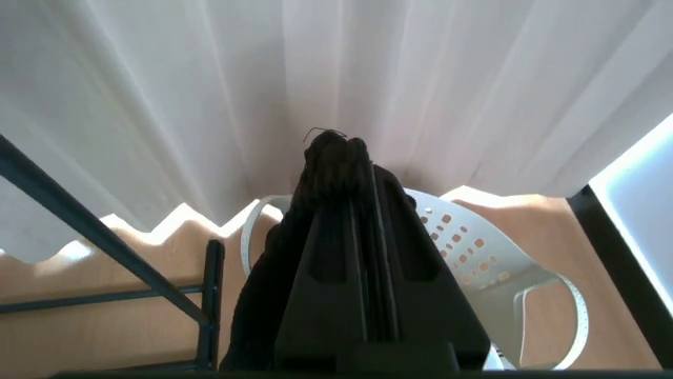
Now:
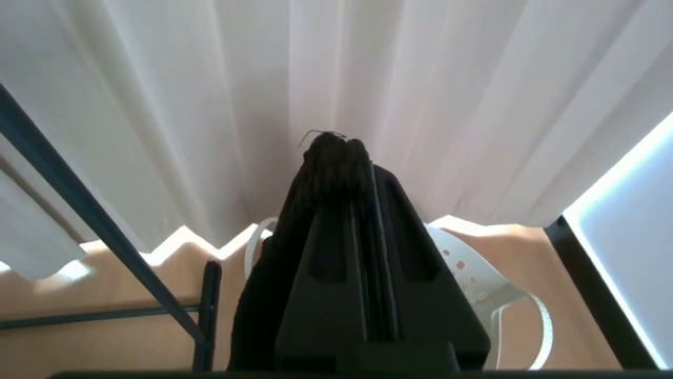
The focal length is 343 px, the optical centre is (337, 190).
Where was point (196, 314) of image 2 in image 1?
[199, 295]
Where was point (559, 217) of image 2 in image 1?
[585, 187]
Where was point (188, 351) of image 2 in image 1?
[193, 333]
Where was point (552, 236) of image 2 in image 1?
[575, 206]
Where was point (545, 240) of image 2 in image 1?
[567, 211]
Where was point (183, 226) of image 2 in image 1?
[183, 204]
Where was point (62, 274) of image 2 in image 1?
[62, 255]
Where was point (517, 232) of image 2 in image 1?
[538, 202]
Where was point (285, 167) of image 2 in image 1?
[286, 139]
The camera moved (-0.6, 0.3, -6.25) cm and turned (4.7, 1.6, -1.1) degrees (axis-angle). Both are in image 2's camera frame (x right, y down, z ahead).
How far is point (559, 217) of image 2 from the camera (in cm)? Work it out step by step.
In image 1: (585, 187)
Lens distortion: small
With the camera's turn undone = (585, 187) rotated by (-4.7, -1.6, 1.1) degrees = (571, 220)
Parallax in x = 571 - 559 = 12 px
Pixels from centre = 571 - 337 = 234 px
Depth = (focal length × move right - pixels from centre × move ahead) / parallax = (343 × (-0.6) - 234 × (-6.25)) / 12 = (-205.8 - (-1462.5)) / 12 = 1256.7 / 12 = 104.7 cm
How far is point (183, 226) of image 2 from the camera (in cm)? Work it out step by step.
In image 1: (183, 204)
Lens distortion: small
With the camera's turn undone = (183, 204) rotated by (-4.7, -1.6, 1.1) degrees = (170, 230)
Parallax in x = 170 - 183 = -13 px
Pixels from centre = 170 - 337 = -167 px
Depth = (focal length × move right - pixels from centre × move ahead) / parallax = (343 × (-0.6) - (-167) × (-6.25)) / (-13) = (-205.8 - 1043.75) / (-13) = -1249.55 / (-13) = 96.1 cm
